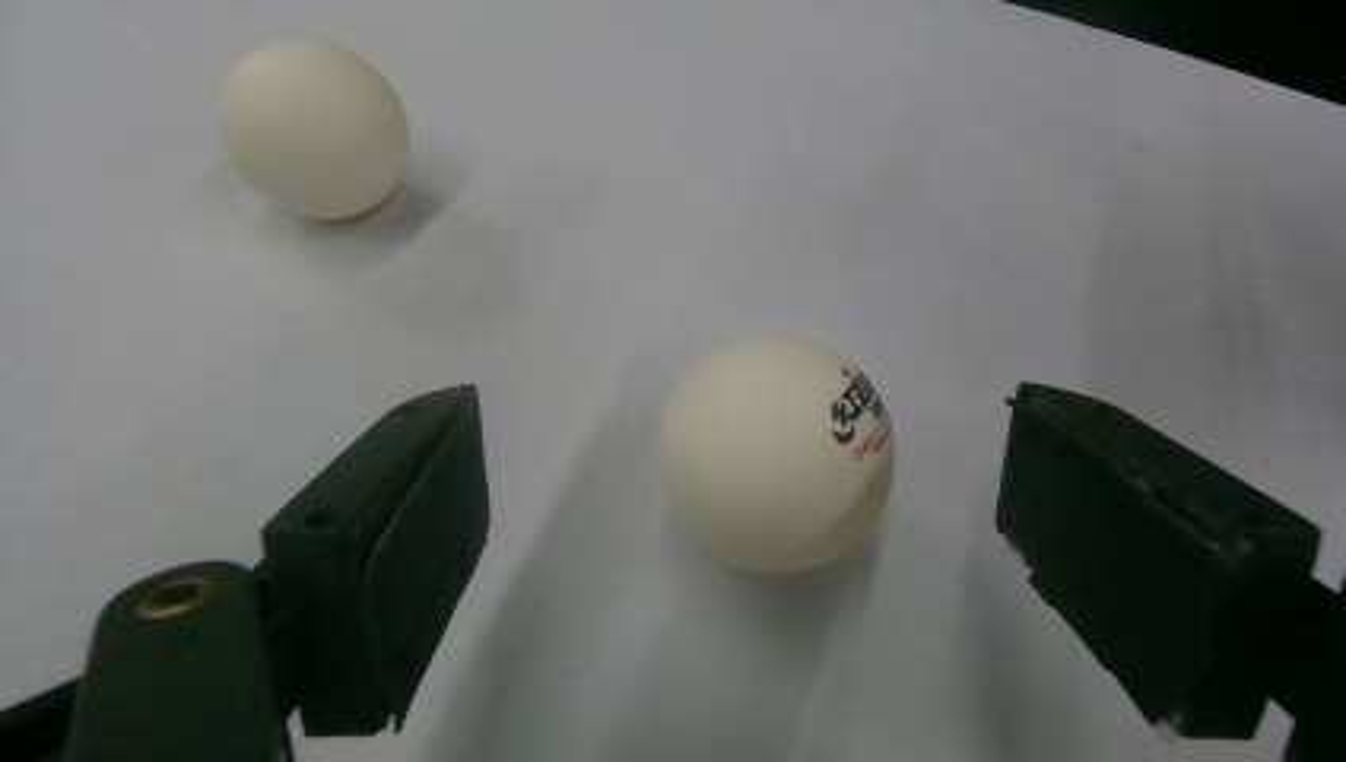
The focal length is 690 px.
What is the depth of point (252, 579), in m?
0.062
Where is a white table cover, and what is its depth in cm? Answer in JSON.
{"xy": [668, 176], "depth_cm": 19.5}
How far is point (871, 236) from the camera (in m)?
0.188
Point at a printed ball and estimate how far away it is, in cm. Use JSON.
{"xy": [779, 458], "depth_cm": 10.0}
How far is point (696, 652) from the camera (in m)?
0.116
